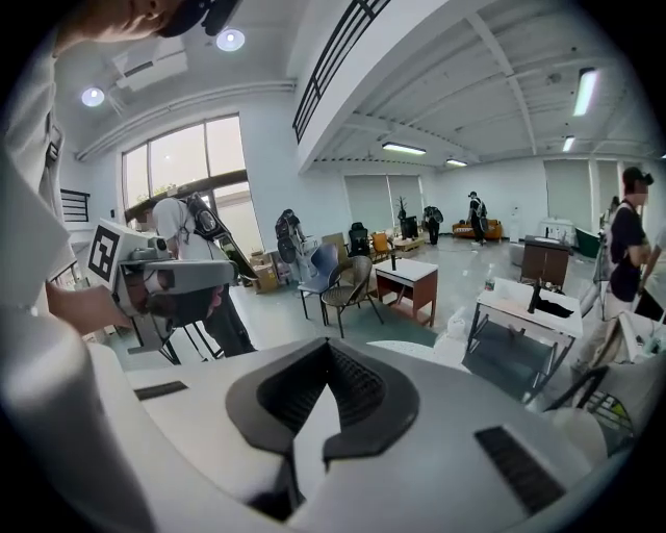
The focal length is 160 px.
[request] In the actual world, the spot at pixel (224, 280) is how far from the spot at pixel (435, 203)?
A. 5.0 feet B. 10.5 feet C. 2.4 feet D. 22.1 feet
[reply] D
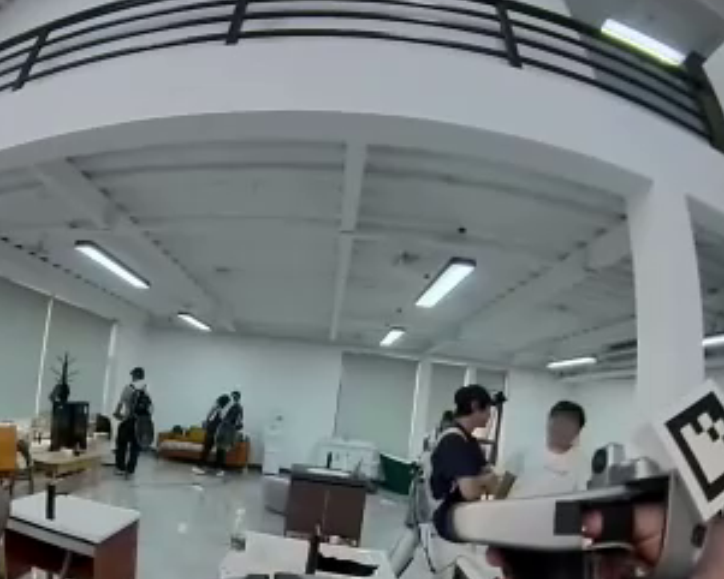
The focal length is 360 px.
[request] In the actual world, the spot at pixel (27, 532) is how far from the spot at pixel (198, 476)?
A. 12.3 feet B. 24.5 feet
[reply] A
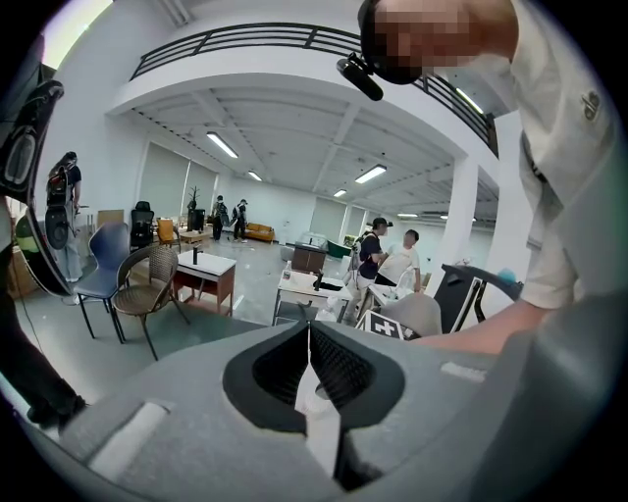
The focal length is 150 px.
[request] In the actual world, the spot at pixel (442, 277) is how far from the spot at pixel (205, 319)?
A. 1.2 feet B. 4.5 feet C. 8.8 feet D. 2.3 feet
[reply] C
